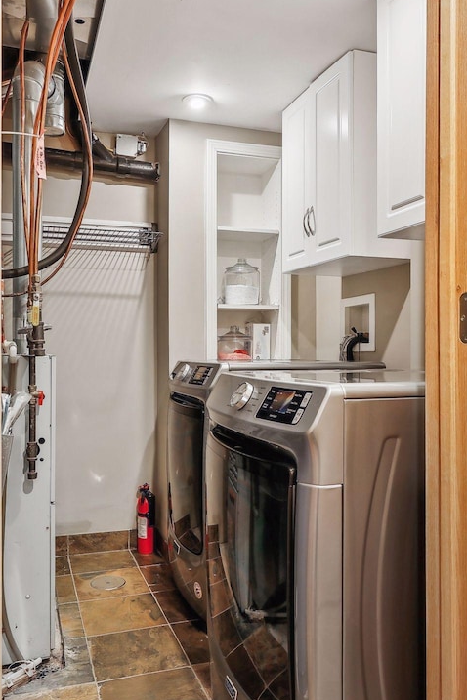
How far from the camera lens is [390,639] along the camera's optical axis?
1307 mm

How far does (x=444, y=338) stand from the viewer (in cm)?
109

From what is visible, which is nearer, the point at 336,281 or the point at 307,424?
the point at 307,424

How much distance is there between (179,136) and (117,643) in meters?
2.55

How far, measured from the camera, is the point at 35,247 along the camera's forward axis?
2.12 meters

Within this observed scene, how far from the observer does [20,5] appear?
221 centimetres

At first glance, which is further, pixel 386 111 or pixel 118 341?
pixel 118 341

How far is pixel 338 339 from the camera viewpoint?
3.06 metres

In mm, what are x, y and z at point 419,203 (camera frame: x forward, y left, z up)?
(1837, -583, 459)

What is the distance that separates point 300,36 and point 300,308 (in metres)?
1.50

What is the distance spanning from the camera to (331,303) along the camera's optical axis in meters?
3.13

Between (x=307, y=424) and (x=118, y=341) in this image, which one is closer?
(x=307, y=424)

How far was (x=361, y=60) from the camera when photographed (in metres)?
2.39

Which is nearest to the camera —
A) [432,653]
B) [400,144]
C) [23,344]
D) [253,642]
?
[432,653]

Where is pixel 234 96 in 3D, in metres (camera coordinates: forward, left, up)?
(2.91, -0.01, 1.27)

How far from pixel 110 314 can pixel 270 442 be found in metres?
2.25

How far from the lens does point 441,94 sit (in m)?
1.10

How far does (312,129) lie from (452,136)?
1.72 m

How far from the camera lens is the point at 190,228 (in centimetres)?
324

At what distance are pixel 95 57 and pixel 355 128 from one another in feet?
3.85

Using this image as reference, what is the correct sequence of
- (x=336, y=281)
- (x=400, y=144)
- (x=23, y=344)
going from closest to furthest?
(x=400, y=144)
(x=23, y=344)
(x=336, y=281)

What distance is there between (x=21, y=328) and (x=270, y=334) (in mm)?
1526

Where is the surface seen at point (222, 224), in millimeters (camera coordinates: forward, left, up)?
(3544, 70, 768)
